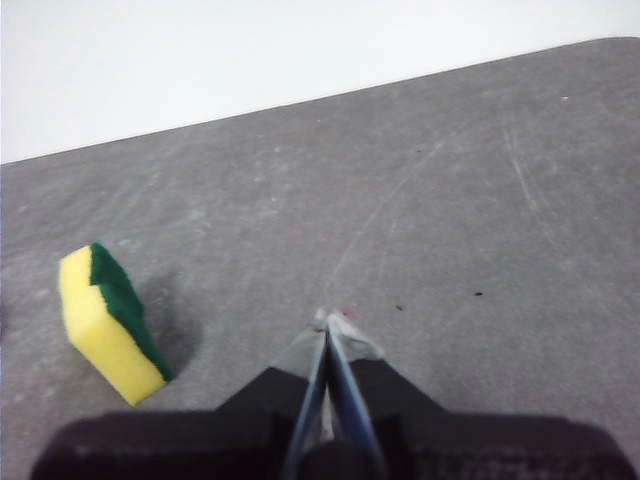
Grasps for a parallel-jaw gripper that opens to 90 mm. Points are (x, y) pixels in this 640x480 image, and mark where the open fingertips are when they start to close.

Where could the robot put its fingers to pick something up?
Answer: [[64, 338], [147, 297]]

